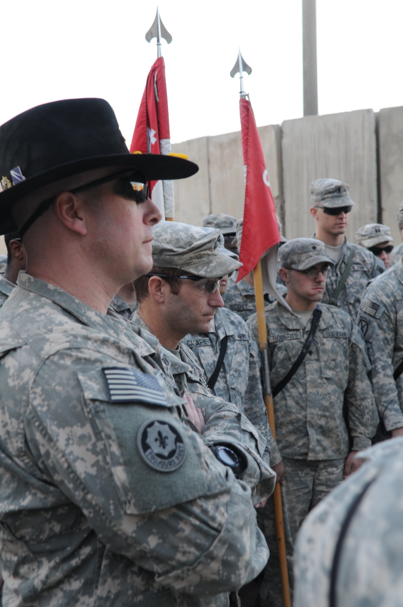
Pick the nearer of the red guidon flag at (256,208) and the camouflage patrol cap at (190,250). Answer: The camouflage patrol cap
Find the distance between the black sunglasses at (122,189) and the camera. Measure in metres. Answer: 1.19 meters
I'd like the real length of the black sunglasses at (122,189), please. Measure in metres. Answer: 0.18 meters
